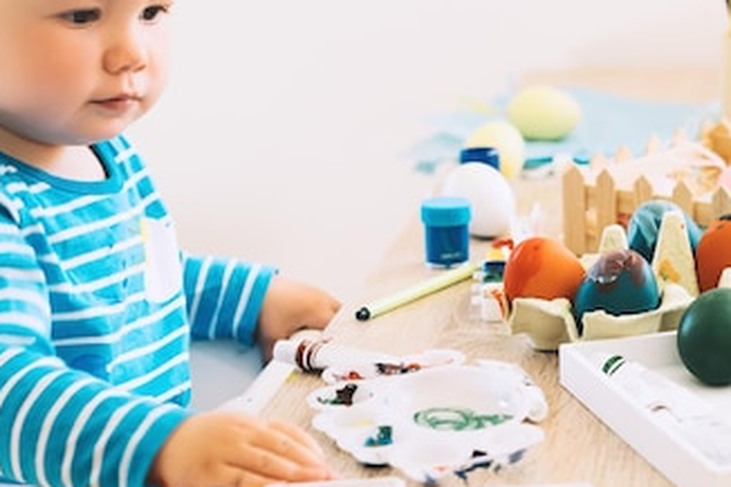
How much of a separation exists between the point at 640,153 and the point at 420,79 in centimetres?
84

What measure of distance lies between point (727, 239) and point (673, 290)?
0.07 metres

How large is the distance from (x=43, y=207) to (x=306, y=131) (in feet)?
4.47

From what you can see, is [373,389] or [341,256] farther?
[341,256]

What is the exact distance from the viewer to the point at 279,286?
4.04ft

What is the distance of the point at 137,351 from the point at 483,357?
270mm

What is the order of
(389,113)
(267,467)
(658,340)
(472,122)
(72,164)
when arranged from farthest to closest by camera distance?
(389,113)
(472,122)
(72,164)
(658,340)
(267,467)

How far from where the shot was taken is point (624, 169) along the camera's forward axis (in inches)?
49.9

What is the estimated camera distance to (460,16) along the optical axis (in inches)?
89.9

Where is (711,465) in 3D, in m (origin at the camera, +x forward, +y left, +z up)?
(0.71, -0.16, -0.10)

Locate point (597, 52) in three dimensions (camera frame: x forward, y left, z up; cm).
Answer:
(222, -34, 28)

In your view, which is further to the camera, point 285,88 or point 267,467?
point 285,88

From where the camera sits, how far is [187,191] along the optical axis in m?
2.45

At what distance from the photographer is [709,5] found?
2143 mm

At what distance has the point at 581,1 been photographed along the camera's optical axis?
2.21 meters

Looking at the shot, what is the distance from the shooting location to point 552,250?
984mm

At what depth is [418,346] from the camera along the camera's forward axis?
100 centimetres

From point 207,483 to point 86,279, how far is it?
32cm

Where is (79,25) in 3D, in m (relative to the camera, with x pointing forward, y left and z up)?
(1.01, 0.19, 0.14)

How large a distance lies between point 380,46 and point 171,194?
0.42 m

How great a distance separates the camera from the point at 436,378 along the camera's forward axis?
2.85ft

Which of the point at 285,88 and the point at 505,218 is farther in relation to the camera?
the point at 285,88

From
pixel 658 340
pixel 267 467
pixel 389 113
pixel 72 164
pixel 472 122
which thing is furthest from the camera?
pixel 389 113
